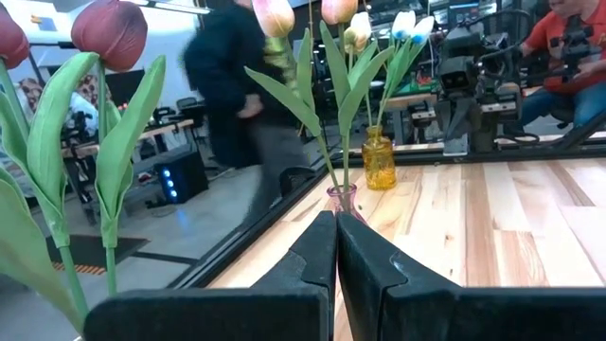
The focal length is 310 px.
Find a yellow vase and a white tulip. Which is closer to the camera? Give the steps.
Yellow vase: pixel (377, 147), depth ≈ 62.4 cm
White tulip: pixel (404, 22), depth ≈ 55.5 cm
Depths: 55.5 < 62.4
Closer to the camera: white tulip
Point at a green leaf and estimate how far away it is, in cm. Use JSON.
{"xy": [272, 85], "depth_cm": 30.4}
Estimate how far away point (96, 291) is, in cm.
206.9
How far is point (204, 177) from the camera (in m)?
3.826
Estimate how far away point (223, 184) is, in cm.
400.6
